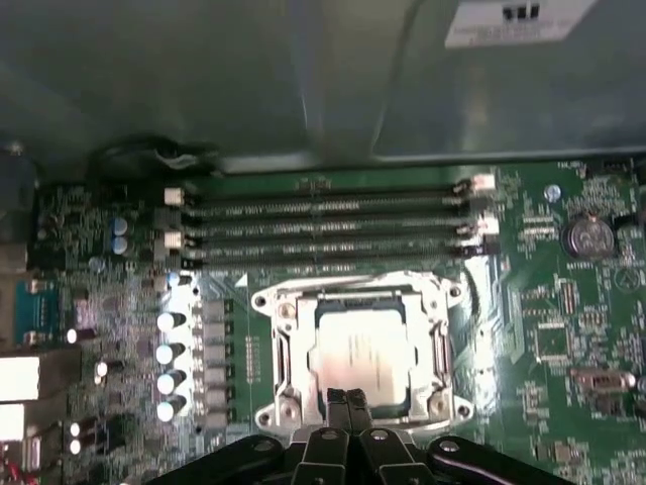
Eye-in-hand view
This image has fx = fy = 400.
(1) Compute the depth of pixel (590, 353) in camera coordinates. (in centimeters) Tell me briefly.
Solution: 19.0 cm from the camera.
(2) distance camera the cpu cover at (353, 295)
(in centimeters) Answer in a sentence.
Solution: That's 18.9 cm.
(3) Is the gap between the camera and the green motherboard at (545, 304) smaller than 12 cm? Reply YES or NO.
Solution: NO
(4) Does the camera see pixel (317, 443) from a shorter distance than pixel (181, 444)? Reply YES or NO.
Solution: YES
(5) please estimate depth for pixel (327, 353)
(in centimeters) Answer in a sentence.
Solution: Its depth is about 18.5 cm.
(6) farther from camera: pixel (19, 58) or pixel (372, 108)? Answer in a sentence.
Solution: Pixel (372, 108) is the more distant one.
